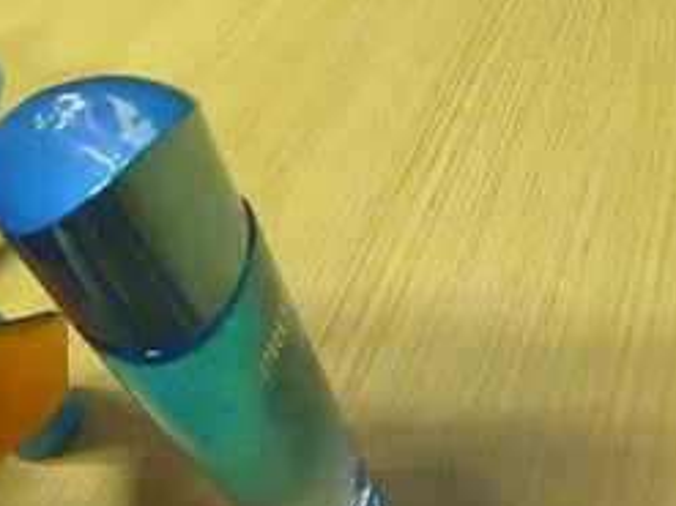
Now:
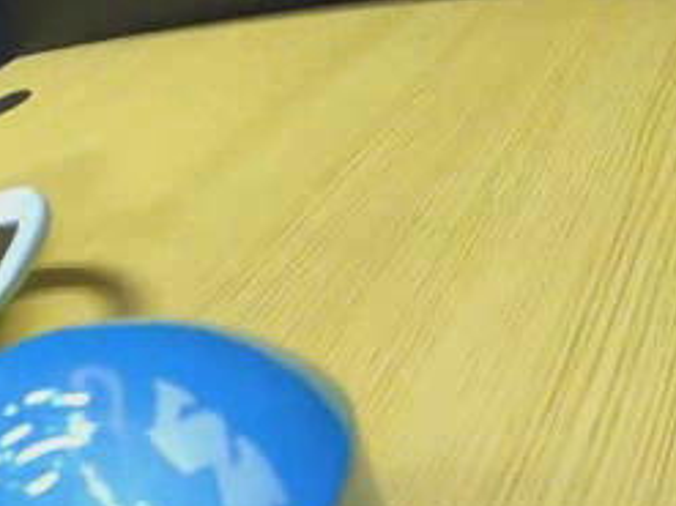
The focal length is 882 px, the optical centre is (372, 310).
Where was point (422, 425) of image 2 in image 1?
[305, 211]
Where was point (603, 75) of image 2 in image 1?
out of view
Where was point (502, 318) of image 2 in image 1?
[366, 132]
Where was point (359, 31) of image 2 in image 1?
out of view
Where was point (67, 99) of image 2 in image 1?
out of view
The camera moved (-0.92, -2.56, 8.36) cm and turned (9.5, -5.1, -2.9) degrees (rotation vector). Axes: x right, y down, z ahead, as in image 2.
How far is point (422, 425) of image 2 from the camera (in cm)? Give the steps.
Match in image 1: (305, 211)
Lens distortion: too large to triangulate
Depth by eye ≈ 25.3 cm
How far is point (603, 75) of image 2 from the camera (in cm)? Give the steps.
Match in image 1: out of view, so can't triangulate
Depth by eye ≈ 41.4 cm
